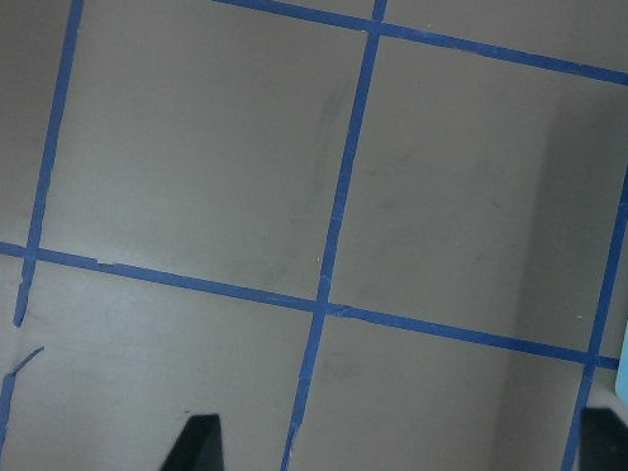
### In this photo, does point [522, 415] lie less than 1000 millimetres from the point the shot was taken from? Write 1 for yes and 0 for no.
1

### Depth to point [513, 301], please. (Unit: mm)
Roughly 497 millimetres.

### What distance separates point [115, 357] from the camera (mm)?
Roughly 519 millimetres.

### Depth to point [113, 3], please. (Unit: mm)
Roughly 489 millimetres.

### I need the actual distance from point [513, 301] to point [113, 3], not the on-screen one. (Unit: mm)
Roughly 418 millimetres.

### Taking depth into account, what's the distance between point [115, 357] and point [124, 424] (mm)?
Roughly 59 millimetres.

